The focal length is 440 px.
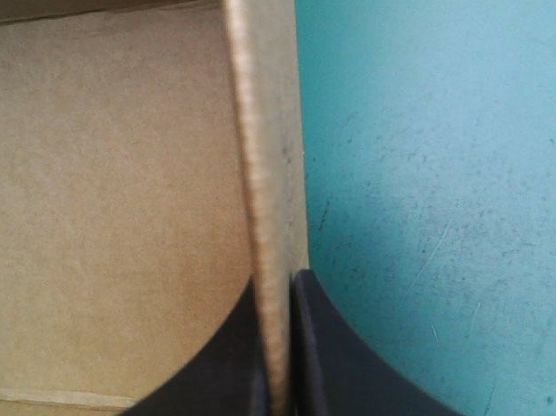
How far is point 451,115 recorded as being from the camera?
1.108ft

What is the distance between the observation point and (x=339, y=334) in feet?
0.288

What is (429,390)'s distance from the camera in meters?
0.309

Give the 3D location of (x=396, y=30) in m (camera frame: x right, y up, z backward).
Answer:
(0.099, 0.148, -0.364)

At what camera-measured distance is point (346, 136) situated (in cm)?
36.3

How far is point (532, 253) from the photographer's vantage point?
0.303m

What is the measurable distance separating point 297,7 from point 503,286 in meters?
0.290

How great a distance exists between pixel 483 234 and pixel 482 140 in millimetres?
70

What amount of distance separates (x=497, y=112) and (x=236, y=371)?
319 millimetres

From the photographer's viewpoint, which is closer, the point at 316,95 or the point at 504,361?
the point at 504,361

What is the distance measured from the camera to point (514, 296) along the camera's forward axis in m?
0.302

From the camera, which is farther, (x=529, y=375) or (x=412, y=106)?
(x=412, y=106)

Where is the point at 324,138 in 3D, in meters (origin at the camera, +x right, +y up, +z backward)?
(0.039, 0.058, -0.369)

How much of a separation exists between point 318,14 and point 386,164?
0.507ft

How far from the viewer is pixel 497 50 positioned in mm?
335

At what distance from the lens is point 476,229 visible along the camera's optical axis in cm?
31.7

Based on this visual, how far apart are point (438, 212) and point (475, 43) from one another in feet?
0.447

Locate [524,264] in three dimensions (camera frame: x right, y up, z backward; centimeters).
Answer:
(16.6, -3.8, -30.3)

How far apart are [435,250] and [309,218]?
0.098 meters

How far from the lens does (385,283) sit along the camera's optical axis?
0.332 metres

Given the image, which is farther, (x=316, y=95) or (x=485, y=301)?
(x=316, y=95)
